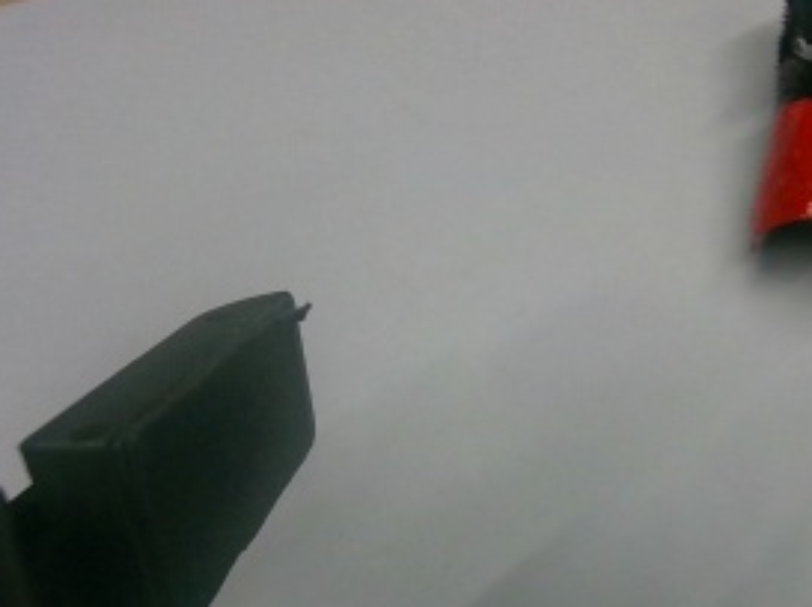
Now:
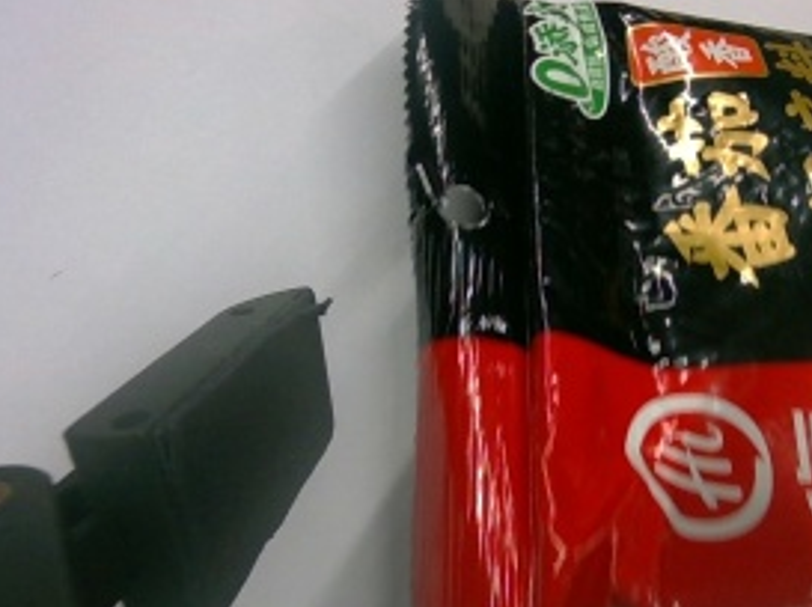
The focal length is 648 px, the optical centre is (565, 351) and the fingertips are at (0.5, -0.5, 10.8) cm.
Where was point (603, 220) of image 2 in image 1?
out of view
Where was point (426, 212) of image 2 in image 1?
[789, 57]
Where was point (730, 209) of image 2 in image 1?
out of view
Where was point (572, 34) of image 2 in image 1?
out of view
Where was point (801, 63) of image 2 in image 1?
out of view
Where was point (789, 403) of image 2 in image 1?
out of view
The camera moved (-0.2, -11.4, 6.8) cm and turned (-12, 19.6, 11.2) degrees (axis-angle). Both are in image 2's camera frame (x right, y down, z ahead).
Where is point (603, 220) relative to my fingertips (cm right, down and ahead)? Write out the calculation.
Match in image 1: out of view, so can't triangulate
Estimated depth ≈ 12.5 cm
Right of the camera = (x - centre x) · depth / focal length = (603 - 565) · 12.5 / 648 = 0.7 cm
Down from the camera = (y - centre y) · depth / focal length = (220 - 351) · 12.5 / 648 = -2.5 cm
Offset = (right, down, depth) - fingertips = (0.7, -2.5, 12.5) - (0.5, -0.5, 10.8) = (0.2, -2.0, 1.7) cm
Between the fingers? no
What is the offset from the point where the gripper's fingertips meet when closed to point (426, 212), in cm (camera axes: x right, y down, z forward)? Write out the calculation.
Match in image 1: (789, 57)
Lens distortion: small
Without the rotation = (789, 57) rotated by (12, -19.6, -11.2) degrees = (494, -129)
Disparity in y = -129 - 212 = -341 px
Pixels from centre = -129 - 351 = -480 px
Depth = (focal length · move down - pixels from centre · move ahead) / disparity = (648 · (-11.4) - (-480) · 6.8) / (-341) = (-7387.2 - (-3264)) / (-341) = -4123.2 / (-341) = 12.1 cm
Right of the camera = (x - centre x) · depth / focal length = (426 - 565) · 12.1 / 648 = -2.6 cm
Down from the camera = (y - centre y) · depth / focal length = (212 - 351) · 12.1 / 648 = -2.6 cm
Offset = (right, down, depth) - fingertips = (-2.6, -2.6, 12.1) - (0.5, -0.5, 10.8) = (-3.1, -2.1, 1.3) cm
Between the fingers? no
